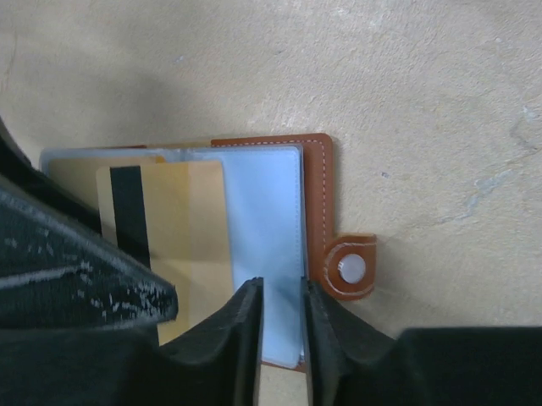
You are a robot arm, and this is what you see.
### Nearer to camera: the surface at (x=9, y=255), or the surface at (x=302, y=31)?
surface at (x=9, y=255)

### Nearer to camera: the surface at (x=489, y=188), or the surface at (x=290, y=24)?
surface at (x=489, y=188)

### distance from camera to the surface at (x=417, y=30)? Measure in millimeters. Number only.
138

